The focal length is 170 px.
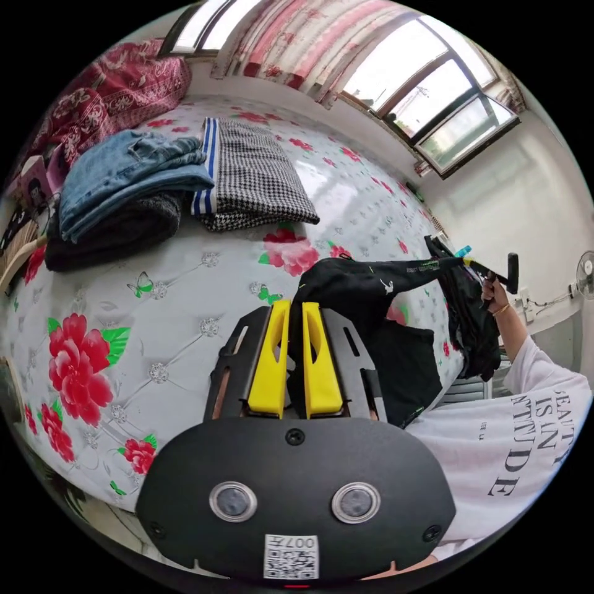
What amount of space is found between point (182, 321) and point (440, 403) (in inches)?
35.78

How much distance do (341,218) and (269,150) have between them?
0.34m

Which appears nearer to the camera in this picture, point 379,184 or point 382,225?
point 382,225

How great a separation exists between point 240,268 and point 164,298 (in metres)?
0.16

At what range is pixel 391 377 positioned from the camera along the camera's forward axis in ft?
1.34

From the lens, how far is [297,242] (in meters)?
0.43

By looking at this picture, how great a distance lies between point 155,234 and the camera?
240 millimetres

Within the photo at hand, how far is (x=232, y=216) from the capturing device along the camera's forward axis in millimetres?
326

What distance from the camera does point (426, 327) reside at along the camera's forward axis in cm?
58.5

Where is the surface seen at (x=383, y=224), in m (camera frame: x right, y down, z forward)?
(0.405, -0.369, 0.725)

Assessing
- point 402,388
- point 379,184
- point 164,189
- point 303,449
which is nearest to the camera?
point 303,449

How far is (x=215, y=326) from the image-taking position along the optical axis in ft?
0.92

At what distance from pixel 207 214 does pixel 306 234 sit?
25.9 centimetres

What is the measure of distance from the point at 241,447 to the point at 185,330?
0.27m

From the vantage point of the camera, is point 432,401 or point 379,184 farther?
point 379,184

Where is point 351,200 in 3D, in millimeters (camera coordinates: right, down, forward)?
(231, -444, 666)

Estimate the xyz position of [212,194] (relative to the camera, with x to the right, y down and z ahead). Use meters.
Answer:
(-0.181, -0.223, 0.295)

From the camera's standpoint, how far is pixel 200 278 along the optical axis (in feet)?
0.96

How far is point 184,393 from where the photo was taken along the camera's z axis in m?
0.22

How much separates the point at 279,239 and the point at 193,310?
257mm

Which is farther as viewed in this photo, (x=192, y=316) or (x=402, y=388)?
(x=402, y=388)

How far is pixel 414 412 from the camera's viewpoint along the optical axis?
15.11 inches

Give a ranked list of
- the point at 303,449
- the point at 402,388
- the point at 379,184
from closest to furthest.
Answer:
the point at 303,449 → the point at 402,388 → the point at 379,184
